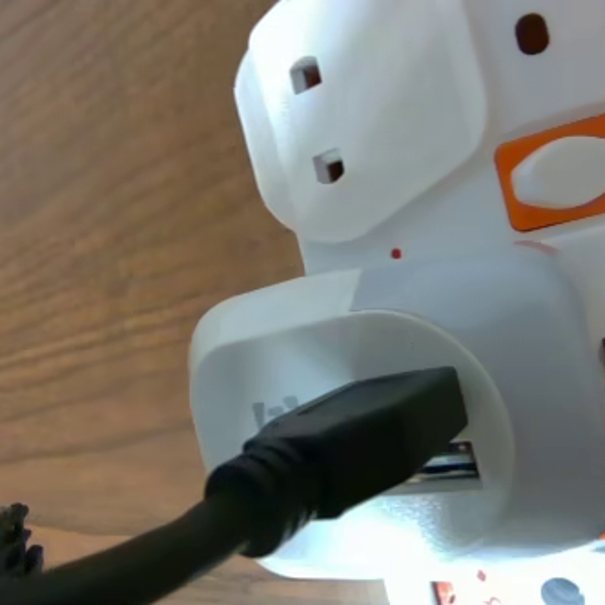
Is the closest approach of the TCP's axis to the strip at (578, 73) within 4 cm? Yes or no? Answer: No
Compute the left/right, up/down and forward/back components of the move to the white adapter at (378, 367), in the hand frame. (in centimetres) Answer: 1.1 cm to the right, then 3.3 cm up, then 0.1 cm back
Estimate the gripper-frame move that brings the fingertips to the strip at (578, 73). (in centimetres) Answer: 4.6 cm to the right, then 6.9 cm up, then 3.3 cm forward
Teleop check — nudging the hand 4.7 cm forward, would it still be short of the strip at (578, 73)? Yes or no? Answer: No
